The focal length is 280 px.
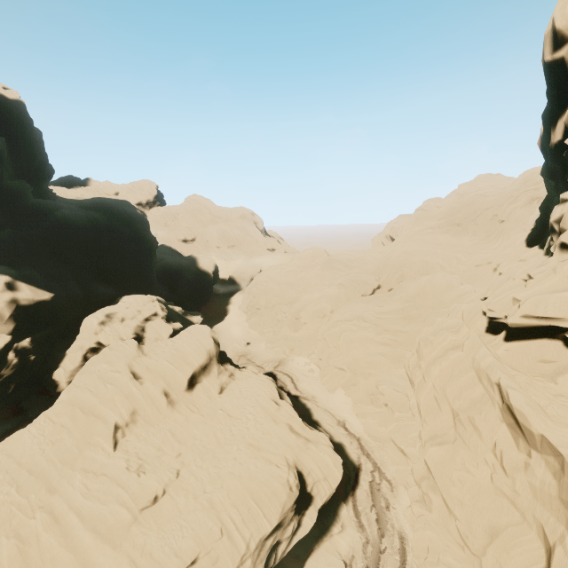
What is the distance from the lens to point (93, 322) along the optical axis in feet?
124

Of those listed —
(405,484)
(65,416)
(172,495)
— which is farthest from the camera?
(405,484)

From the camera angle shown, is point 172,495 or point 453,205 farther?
point 453,205

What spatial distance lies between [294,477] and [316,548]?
22.3ft

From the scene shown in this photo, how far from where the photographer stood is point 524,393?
397 inches

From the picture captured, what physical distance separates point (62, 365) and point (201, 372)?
77.1 feet

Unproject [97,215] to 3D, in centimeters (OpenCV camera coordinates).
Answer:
(-3665, -1349, 5572)

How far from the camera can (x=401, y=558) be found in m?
20.2

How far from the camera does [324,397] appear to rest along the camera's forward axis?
3684cm

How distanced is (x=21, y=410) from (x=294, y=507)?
39012mm

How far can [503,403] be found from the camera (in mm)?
11008

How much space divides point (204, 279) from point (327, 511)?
57.2 meters

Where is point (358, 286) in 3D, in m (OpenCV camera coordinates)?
(11.52, 0.34, 44.16)

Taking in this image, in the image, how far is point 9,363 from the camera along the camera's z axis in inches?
1312

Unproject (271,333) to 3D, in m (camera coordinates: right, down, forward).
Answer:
(-2.39, 9.15, 52.78)

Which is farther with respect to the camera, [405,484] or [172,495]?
[405,484]

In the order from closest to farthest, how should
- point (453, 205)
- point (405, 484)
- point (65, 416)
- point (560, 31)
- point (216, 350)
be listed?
1. point (560, 31)
2. point (65, 416)
3. point (405, 484)
4. point (216, 350)
5. point (453, 205)

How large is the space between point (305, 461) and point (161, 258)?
2509 inches

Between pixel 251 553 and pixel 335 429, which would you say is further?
pixel 335 429

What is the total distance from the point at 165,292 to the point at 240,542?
5529 centimetres

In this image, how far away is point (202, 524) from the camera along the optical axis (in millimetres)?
15992

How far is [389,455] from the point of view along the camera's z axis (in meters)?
27.2

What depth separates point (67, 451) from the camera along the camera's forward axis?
786 inches
